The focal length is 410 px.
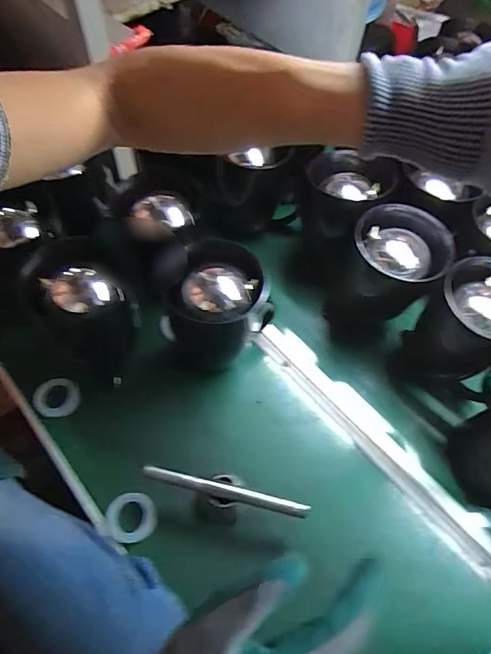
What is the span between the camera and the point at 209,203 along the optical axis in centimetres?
74.8

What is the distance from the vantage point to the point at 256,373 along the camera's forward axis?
628mm

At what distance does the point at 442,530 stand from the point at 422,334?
0.896ft

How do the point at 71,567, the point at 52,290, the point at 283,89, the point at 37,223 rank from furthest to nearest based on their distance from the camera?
the point at 37,223, the point at 52,290, the point at 71,567, the point at 283,89

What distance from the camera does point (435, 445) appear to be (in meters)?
0.604

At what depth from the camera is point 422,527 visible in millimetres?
540

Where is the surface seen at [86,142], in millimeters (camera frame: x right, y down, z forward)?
(-123, -143, 314)

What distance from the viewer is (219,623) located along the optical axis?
0.245m

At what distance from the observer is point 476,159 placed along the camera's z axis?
0.735 ft

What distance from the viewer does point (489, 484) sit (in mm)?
543

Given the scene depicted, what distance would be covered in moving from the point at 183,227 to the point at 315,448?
0.368 meters

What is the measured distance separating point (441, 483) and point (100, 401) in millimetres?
507

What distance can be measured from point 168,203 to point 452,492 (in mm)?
568

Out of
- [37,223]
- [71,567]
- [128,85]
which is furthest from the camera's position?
[37,223]

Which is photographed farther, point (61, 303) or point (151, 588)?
point (61, 303)

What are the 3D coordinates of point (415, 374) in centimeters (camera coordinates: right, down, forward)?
(26.9, 7.5, 64.4)

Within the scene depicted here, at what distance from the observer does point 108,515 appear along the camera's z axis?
20.47 inches

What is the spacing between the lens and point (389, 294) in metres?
0.621

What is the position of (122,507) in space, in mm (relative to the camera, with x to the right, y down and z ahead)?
(-158, 232, 524)

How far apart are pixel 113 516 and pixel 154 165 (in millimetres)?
537

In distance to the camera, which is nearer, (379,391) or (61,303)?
(61,303)

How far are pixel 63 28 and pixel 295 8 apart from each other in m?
0.464

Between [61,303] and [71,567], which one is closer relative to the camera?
[71,567]
